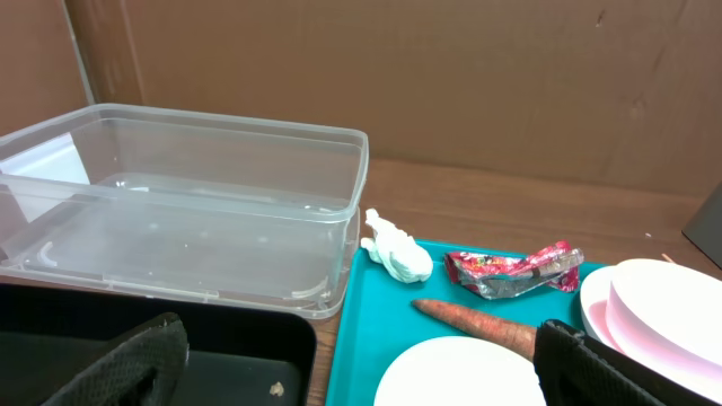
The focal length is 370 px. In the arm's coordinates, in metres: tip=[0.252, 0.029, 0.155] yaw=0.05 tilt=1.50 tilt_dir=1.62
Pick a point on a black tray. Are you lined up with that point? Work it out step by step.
Black tray: at (252, 344)
Where the gripper would land, going straight down: below the image
Offset right in the image ≈ -0.064 m
Offset up in the image ≈ 0.113 m
Image right, in the arm's axes = (cos(yaw), sin(yaw)) = (cos(0.05), sin(0.05)) = (0.999, 0.050)
Image up, in the arm's axes = (-sin(yaw), cos(yaw)) = (-0.050, 0.999)
Move = offset right × image right + offset up × image up = -0.064 × (0.999, 0.050) + 0.113 × (-0.050, 0.999) = (-0.070, 0.110) m
Goal = tip + move = (0.252, 0.029) + (-0.070, 0.110) = (0.182, 0.139) m
Length of the move = √((-0.070)² + 0.110²) = 0.130 m
Lined up (within 0.02 m)? 0.130 ≥ 0.02, so no
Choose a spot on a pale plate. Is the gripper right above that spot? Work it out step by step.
Pale plate: at (459, 371)
Where the gripper would land, going straight down: below the image
Offset right in the image ≈ 0.076 m
Offset up in the image ≈ 0.082 m
Image right, in the arm's axes = (cos(yaw), sin(yaw)) = (cos(0.05), sin(0.05)) = (0.999, 0.050)
Image up, in the arm's axes = (-sin(yaw), cos(yaw)) = (-0.050, 0.999)
Move = offset right × image right + offset up × image up = 0.076 × (0.999, 0.050) + 0.082 × (-0.050, 0.999) = (0.072, 0.086) m
Goal = tip + move = (0.252, 0.029) + (0.072, 0.086) = (0.324, 0.115) m
Length of the move = √(0.072² + 0.086²) = 0.112 m
Lined up (within 0.02 m)? 0.112 ≥ 0.02, so no
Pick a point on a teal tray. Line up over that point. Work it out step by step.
Teal tray: at (381, 327)
Where the gripper would land, going straight down: below the image
Offset right in the image ≈ 0.033 m
Offset up in the image ≈ 0.147 m
Image right, in the arm's axes = (cos(yaw), sin(yaw)) = (cos(0.05), sin(0.05)) = (0.999, 0.050)
Image up, in the arm's axes = (-sin(yaw), cos(yaw)) = (-0.050, 0.999)
Move = offset right × image right + offset up × image up = 0.033 × (0.999, 0.050) + 0.147 × (-0.050, 0.999) = (0.026, 0.149) m
Goal = tip + move = (0.252, 0.029) + (0.026, 0.149) = (0.278, 0.178) m
Length of the move = √(0.026² + 0.149²) = 0.151 m
Lined up before moving (within 0.02 m)? 0.151 ≥ 0.02, so no
